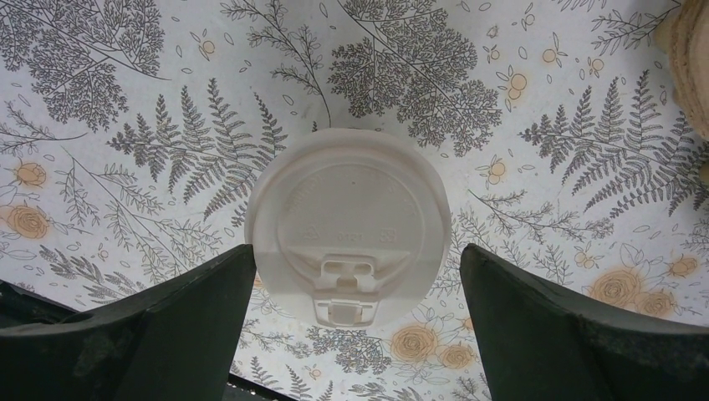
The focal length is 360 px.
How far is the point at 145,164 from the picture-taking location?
0.255 meters

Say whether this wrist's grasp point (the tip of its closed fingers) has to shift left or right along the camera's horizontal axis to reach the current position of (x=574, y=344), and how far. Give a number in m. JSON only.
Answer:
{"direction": "right", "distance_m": 0.044}

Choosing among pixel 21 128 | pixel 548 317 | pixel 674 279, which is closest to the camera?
pixel 548 317

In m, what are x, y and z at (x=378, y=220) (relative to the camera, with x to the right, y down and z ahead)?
(0.008, 0.006, 0.135)

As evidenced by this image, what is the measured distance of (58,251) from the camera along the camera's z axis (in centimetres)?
27.8

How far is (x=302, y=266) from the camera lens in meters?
0.144

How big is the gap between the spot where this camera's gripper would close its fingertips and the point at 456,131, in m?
0.140

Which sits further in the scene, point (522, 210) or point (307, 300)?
point (522, 210)

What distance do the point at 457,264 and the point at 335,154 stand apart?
0.186m

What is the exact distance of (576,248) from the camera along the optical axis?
0.284 meters

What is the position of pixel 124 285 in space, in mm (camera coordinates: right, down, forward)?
(-188, 65, 289)

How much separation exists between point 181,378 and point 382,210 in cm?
8.1

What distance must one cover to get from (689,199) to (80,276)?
47.7 centimetres

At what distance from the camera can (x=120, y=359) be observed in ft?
0.222

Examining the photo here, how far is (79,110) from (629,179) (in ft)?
1.285

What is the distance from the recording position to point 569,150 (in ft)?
0.840

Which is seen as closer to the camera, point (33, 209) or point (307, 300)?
point (307, 300)

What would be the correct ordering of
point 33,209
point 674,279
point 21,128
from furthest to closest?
point 674,279, point 33,209, point 21,128

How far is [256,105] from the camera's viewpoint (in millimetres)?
242

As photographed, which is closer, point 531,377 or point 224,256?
point 531,377

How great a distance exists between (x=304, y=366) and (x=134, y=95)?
25.3 centimetres

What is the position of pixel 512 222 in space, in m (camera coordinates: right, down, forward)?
(0.118, 0.014, 0.275)

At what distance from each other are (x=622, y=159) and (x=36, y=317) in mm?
475

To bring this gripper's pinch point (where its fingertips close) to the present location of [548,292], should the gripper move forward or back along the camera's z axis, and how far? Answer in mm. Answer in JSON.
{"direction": "back", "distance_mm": 56}

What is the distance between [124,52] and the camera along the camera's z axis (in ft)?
0.753

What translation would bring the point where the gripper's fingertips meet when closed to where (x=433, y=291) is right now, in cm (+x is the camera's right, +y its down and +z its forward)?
(6.3, 5.2, 14.6)

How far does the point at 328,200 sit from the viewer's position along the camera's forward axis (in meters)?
0.137
